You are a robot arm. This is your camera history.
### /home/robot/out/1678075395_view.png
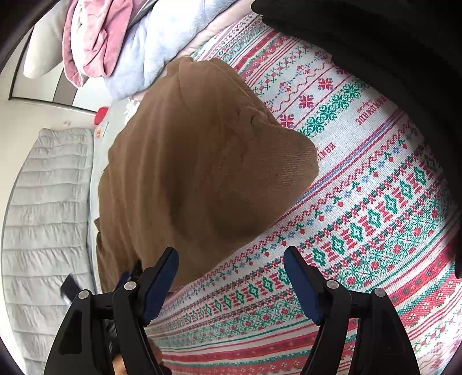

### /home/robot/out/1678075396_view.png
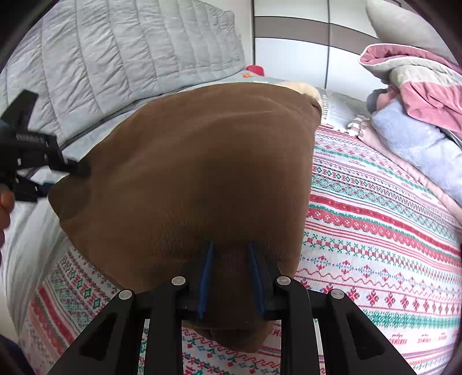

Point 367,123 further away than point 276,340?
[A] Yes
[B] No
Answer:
A
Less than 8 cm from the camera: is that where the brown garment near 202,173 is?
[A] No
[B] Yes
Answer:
A
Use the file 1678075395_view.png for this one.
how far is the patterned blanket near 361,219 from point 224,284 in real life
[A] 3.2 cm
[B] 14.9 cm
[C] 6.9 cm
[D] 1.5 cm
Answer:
B
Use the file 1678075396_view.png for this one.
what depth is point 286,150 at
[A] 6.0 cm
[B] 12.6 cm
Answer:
B
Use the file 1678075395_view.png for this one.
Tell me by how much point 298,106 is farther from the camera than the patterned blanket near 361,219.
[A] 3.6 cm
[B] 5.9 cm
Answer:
A
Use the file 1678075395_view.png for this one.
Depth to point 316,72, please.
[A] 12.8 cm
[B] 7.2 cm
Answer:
A
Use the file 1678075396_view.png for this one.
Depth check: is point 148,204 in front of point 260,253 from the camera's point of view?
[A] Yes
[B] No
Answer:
B
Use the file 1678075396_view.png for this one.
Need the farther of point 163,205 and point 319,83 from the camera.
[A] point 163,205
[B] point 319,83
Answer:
B
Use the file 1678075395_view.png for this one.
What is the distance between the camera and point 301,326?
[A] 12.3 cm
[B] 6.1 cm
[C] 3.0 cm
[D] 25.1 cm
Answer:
A
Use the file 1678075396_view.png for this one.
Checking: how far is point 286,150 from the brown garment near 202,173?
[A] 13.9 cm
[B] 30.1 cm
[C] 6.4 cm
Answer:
C
